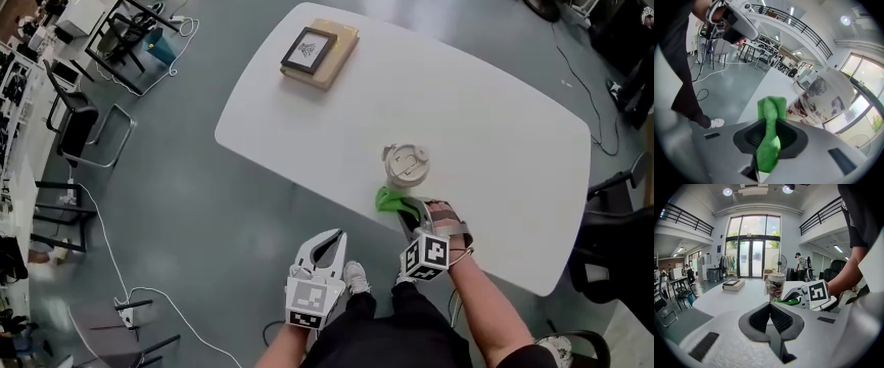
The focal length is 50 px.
Prompt: What's the camera depth reading for the cup @ x=775, y=286? Give it in centimetres.
Response: 25 centimetres.

Prompt: What's the camera depth reading for the surface at x=750, y=231? Give it in centimetres.
Response: 283 centimetres.

Prompt: What's the camera depth reading for the surface at x=746, y=245? Give it in centimetres.
Response: 301 centimetres.

